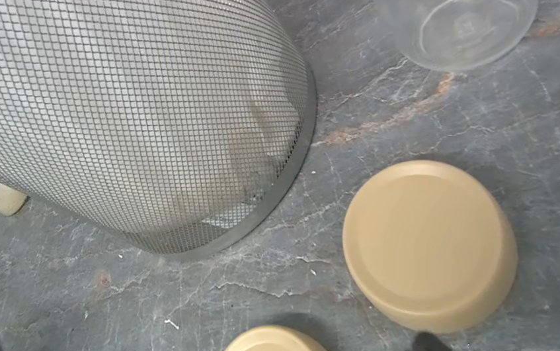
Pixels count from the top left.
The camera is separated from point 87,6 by 19 centimeters.
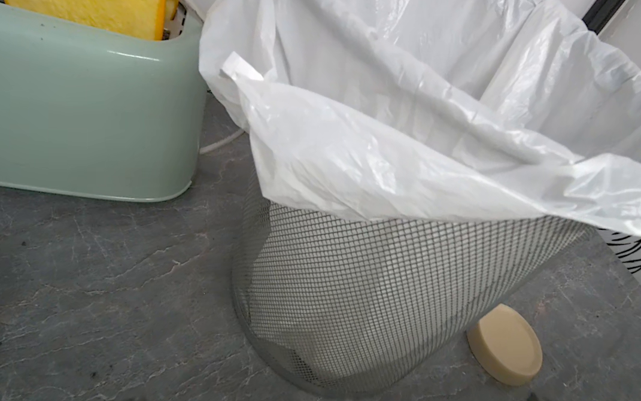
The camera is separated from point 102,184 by 37 centimeters.
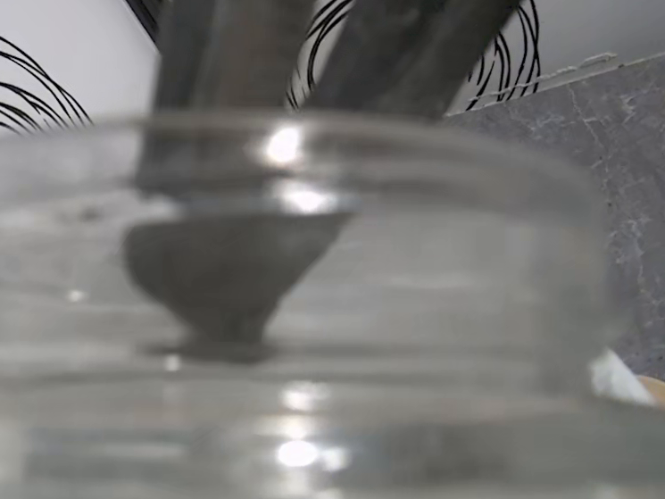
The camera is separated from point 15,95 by 53 centimeters.
